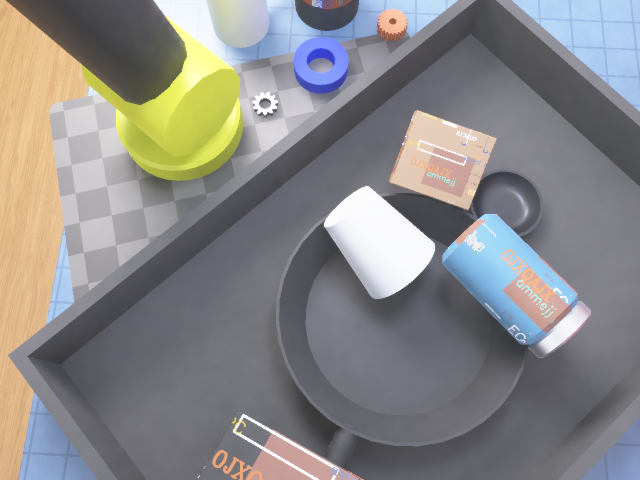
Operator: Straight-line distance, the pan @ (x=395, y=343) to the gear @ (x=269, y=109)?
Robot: approximately 11.4 in
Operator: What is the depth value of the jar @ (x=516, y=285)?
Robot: approximately 20.4 in
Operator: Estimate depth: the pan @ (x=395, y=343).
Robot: approximately 24.0 in
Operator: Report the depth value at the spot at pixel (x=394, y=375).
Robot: approximately 23.6 in
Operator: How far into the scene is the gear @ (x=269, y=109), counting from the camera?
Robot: approximately 26.9 in
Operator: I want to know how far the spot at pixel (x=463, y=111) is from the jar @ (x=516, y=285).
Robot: approximately 9.8 in
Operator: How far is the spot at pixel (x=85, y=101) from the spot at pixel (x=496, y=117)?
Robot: approximately 18.2 in
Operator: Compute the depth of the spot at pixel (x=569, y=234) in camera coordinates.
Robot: approximately 25.4 in
